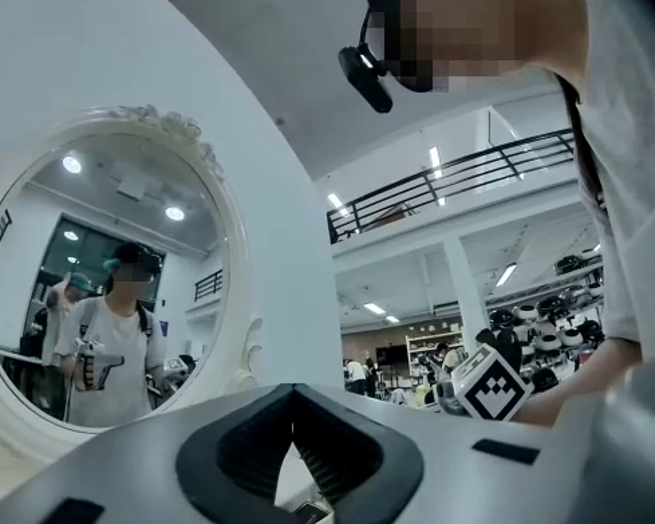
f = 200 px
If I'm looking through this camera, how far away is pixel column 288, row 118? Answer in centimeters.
373.8
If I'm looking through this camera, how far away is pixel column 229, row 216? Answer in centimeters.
45.5
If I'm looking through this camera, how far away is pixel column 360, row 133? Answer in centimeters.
403.1
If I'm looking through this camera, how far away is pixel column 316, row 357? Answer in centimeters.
65.7
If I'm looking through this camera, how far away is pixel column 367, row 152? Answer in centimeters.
428.0
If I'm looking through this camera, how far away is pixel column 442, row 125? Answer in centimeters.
376.3
